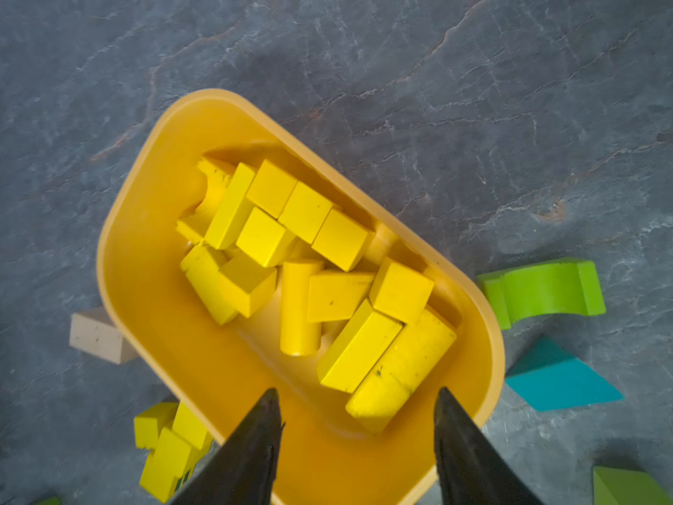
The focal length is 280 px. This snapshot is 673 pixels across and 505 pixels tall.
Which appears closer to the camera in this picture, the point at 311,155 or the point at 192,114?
the point at 311,155

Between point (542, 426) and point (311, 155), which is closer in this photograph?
point (311, 155)

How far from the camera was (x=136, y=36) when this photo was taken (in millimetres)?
271

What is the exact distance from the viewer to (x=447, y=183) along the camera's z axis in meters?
0.19

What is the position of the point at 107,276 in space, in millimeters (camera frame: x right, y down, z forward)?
(-156, 15, 204)

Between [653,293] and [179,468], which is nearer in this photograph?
[653,293]

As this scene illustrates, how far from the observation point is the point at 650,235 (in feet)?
0.52

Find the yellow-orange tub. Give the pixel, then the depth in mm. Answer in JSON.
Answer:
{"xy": [123, 219], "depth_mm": 202}

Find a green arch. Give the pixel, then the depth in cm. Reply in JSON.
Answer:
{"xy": [542, 291], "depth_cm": 16.8}

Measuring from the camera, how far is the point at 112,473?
0.994ft

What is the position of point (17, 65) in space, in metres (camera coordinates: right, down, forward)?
(-0.338, -0.186, 0.319)

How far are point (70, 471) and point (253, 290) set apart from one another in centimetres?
31.4

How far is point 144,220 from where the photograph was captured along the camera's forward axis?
8.43 inches

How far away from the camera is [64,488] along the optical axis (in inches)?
12.79

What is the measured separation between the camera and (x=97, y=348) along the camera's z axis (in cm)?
26.1

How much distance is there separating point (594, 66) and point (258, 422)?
253mm

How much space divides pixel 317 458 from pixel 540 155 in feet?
0.78

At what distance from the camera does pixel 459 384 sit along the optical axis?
0.17 metres

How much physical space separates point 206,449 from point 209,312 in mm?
108
